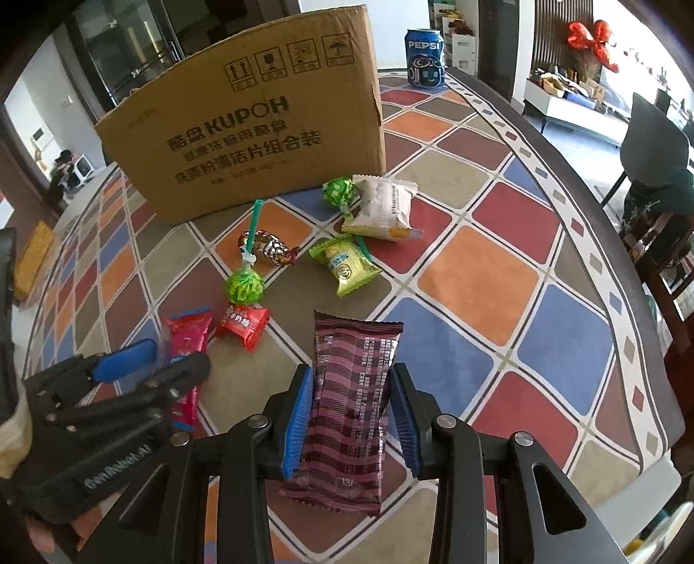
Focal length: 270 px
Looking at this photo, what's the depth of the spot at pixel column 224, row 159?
7in
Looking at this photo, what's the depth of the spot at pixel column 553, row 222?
7in
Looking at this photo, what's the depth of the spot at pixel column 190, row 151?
6in
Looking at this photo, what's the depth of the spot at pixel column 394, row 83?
14in
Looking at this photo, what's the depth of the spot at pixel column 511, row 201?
7in
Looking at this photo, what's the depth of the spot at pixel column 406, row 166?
9in
